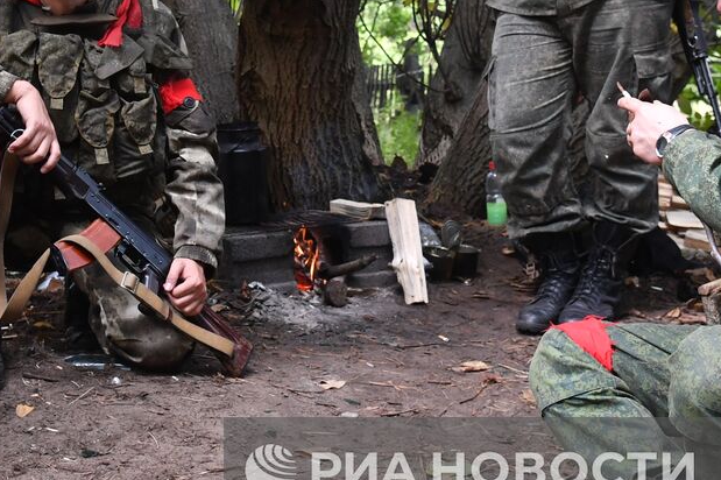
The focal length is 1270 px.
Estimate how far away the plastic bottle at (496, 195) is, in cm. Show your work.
Opposite edges: (493, 161), (497, 227)
True size ≈ 34.6 cm
Size in the image = √((497 - 493)² + (227 - 161)²) = 66 px
Depth = focal length × true size / size in the image = 1270 × 34.6 / 66 = 665.8 cm
